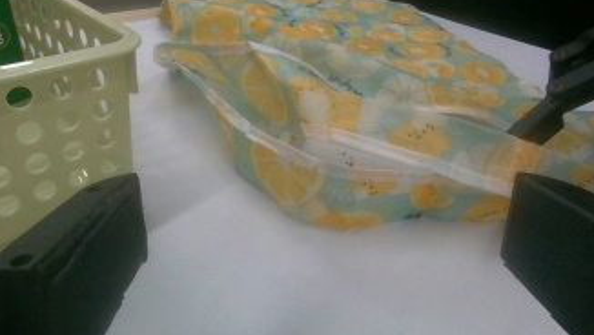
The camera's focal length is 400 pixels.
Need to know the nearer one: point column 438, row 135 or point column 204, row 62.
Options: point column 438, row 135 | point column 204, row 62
point column 438, row 135
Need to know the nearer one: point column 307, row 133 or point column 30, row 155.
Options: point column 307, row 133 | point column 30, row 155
point column 30, row 155
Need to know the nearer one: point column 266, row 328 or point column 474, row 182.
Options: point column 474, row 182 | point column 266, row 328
point column 266, row 328
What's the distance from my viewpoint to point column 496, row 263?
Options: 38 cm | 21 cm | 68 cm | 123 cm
21 cm
